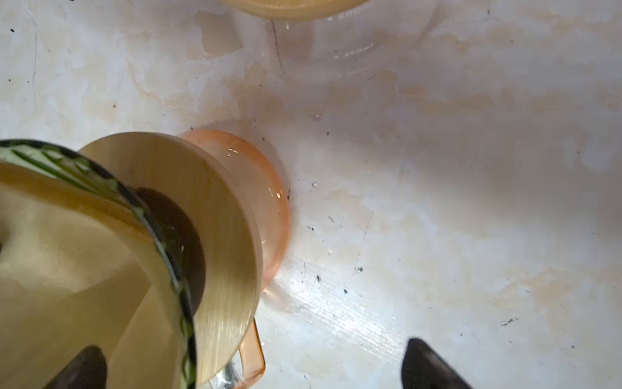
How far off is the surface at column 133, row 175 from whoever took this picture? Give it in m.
I'd say 0.136 metres.
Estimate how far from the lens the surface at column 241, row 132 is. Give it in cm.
It's 22.9 centimetres away.
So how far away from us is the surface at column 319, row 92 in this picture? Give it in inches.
8.7 inches, roughly.
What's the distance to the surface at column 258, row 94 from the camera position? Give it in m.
Maybe 0.225 metres.
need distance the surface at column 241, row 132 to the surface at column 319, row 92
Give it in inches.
Just about 2.1 inches.
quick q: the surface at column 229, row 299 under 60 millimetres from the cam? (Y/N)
N.
